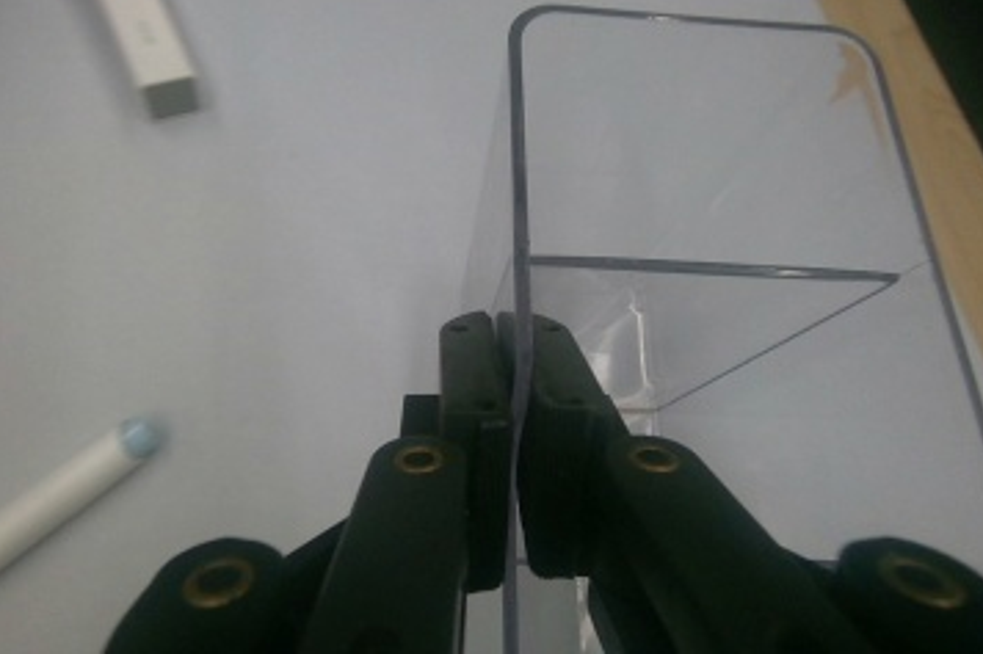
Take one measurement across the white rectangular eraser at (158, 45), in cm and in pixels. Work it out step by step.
Physical span ≈ 1.9 cm
Edges: (124, 60), (178, 37)
Span in the image = sqrt((178 - 124)^2 + (60 - 37)^2) = 59 px
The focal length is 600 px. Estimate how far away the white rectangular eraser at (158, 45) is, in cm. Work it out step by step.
Depth = focal length * physical span / span in the image = 600 * 1.9 / 59 = 19.3 cm
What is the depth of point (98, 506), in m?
0.17
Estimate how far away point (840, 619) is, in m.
0.05
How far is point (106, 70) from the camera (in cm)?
21.6
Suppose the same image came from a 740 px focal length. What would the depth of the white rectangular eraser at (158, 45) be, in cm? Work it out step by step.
Depth = focal length * physical span / span in the image = 740 * 1.9 / 59 = 23.8 cm
